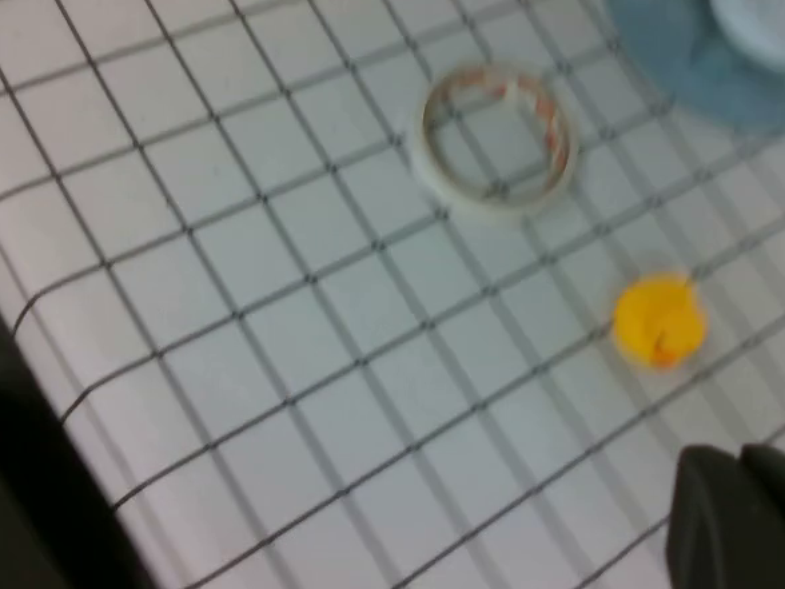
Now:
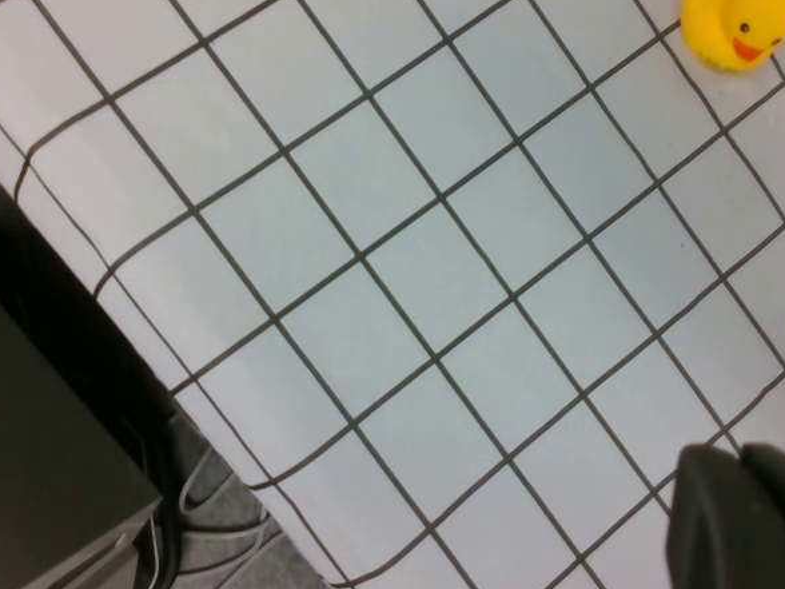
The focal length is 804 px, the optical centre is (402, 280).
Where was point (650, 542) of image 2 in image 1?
out of view
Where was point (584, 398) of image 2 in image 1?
out of view
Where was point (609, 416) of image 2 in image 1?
out of view
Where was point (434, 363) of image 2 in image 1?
out of view
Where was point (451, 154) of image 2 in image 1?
[426, 413]
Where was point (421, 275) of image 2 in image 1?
[391, 513]
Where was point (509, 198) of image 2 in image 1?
[469, 454]
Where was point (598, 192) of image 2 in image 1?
[543, 456]
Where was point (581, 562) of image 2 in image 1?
out of view
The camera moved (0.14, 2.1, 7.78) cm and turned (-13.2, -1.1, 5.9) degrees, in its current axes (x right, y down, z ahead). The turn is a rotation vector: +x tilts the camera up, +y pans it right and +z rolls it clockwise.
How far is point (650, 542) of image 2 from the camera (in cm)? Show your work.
In image 1: out of view, so can't triangulate
Depth ~ 31.7 cm
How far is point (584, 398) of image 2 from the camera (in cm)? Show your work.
In image 1: out of view, so can't triangulate
Depth ~ 31.3 cm
